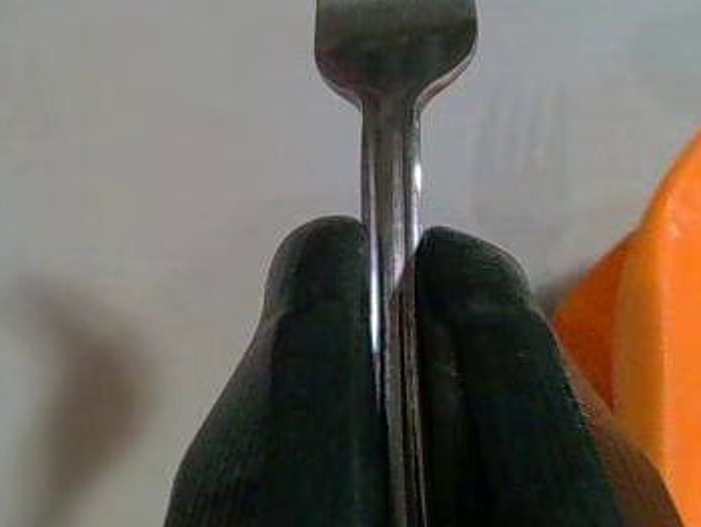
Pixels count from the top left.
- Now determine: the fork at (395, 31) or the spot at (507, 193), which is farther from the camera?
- The spot at (507, 193).
